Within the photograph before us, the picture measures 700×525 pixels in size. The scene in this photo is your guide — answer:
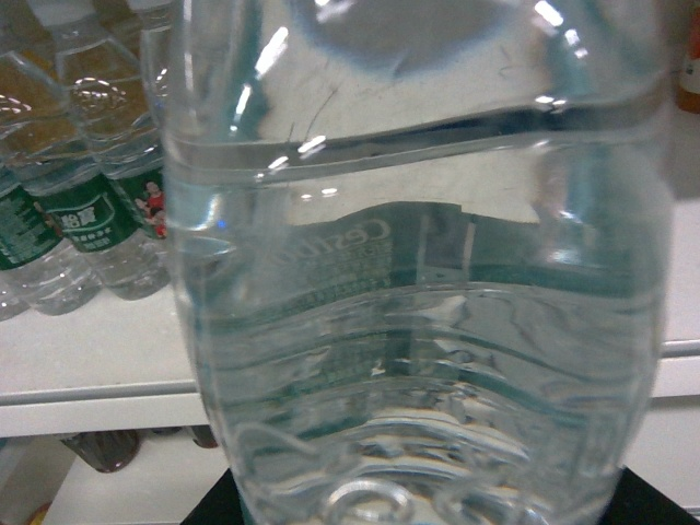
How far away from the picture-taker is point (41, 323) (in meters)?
0.390

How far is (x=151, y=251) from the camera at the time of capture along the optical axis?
1.212ft

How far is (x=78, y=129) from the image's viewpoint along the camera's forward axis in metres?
0.292

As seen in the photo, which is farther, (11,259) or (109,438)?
(109,438)

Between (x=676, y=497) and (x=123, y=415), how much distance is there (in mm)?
555

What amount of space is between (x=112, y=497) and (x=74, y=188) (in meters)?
0.461

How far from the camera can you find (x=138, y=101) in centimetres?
27.9

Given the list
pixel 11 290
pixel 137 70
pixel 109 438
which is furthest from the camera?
pixel 109 438

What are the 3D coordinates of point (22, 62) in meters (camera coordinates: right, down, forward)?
(-0.211, -0.133, 0.273)

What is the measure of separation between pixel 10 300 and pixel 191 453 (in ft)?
1.027

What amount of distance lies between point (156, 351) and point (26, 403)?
106 millimetres

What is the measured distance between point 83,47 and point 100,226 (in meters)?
0.127

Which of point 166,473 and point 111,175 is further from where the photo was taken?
point 166,473

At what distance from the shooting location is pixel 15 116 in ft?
0.939

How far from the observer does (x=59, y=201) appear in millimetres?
315

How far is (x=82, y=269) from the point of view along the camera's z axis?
1.277ft

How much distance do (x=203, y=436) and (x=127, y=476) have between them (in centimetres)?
11.5

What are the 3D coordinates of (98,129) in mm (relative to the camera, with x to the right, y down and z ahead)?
(-169, -94, 282)

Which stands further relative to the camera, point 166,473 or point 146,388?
point 166,473

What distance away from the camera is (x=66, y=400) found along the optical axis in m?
0.329

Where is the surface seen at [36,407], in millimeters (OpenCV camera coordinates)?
(-242, 101, 327)

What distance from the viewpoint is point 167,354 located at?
0.331 m

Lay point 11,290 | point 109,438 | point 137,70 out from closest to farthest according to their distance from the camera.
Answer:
1. point 137,70
2. point 11,290
3. point 109,438
